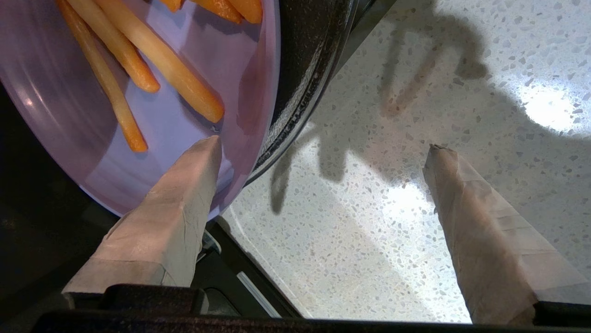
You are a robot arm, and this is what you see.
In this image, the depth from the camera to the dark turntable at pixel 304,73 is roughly 4.6 in.
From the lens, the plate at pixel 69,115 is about 7.1 in away.
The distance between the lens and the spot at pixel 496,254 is 3.1 in.
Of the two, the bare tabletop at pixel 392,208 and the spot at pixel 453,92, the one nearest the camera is the spot at pixel 453,92.
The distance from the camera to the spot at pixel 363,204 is 8.2 in.
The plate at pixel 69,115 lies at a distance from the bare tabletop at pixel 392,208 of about 8.3 in.
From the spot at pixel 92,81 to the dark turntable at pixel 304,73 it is 5.6 in.
